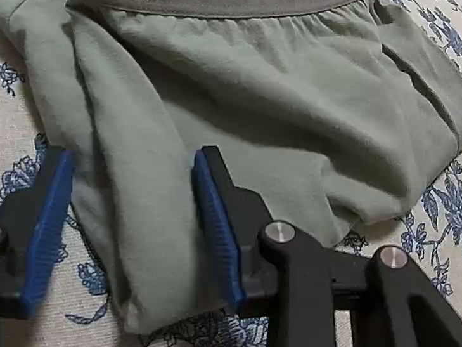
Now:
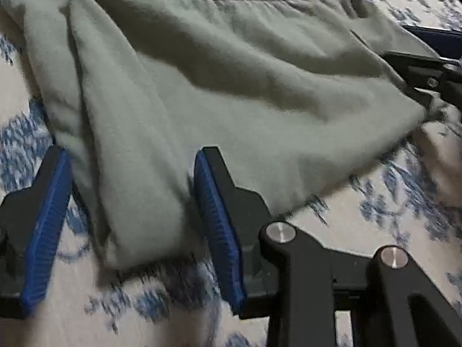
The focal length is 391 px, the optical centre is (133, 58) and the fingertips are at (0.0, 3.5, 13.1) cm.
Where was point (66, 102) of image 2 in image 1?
[76, 142]
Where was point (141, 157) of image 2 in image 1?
[158, 202]
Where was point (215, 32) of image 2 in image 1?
[237, 56]
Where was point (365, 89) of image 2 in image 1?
[402, 103]
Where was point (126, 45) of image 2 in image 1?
[139, 74]
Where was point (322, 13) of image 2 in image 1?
[352, 24]
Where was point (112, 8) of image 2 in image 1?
[119, 35]
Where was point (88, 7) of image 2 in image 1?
[93, 32]
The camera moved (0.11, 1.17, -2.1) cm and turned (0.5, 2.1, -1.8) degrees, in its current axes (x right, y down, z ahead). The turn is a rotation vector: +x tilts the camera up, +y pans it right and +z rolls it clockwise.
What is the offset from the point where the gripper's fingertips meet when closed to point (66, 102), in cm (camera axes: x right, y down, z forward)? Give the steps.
Same point in image 1: (76, 142)
Lens distortion: small
With the camera's turn undone = (76, 142) rotated by (-0.5, -2.1, 1.8) degrees = (58, 144)
Disparity in y = 144 - 102 = 42 px
Pixels from centre = 144 - 58 = 86 px
Depth = (focal length * move down - pixels from centre * move ahead) / disparity = (391 * 1.17 - 86 * (-2.1)) / 42 = (457.47 - (-180.6)) / 42 = 638.07 / 42 = 15.2 cm
Right of the camera = (x - centre x) * depth / focal length = (66 - 133) * 15.2 / 391 = -2.6 cm
Down from the camera = (y - centre y) * depth / focal length = (102 - 58) * 15.2 / 391 = 1.7 cm
From the fingertips = (right, down, depth) - fingertips = (-2.6, 1.7, 15.2) - (0.0, 3.5, 13.1) = (-2.6, -1.8, 2.1) cm
Would the fingertips close on that exact spot? no
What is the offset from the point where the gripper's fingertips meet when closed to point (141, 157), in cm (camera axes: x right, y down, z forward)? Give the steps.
Same point in image 1: (158, 202)
Lens distortion: too large to triangulate
Estimated depth ≈ 12.4 cm
Right of the camera = (x - centre x) * depth / focal length = (141 - 133) * 12.4 / 391 = 0.3 cm
Down from the camera = (y - centre y) * depth / focal length = (157 - 58) * 12.4 / 391 = 3.1 cm
From the fingertips = (right, down, depth) - fingertips = (0.3, 3.1, 12.4) - (0.0, 3.5, 13.1) = (0.3, -0.4, -0.7) cm
Would the fingertips close on that exact spot? yes
